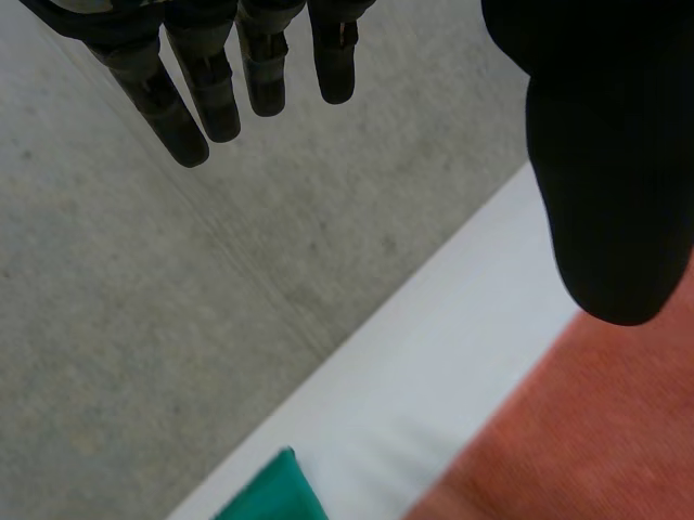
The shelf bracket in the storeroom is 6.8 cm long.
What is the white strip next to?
The white strip lies between the grey floor and the reddish-orange fabric.

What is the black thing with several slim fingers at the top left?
A robotic hand

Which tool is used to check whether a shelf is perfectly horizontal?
A spirit level

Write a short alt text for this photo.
A black robotic hand hovers above a white surface with colored materials on it, beside a grey floor.

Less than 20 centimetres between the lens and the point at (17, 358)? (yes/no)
No.

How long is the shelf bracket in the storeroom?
6.8 cm

